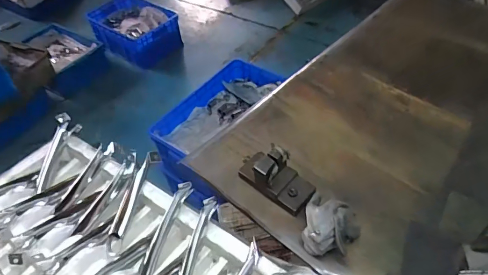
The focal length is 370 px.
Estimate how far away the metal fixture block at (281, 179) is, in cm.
65.3
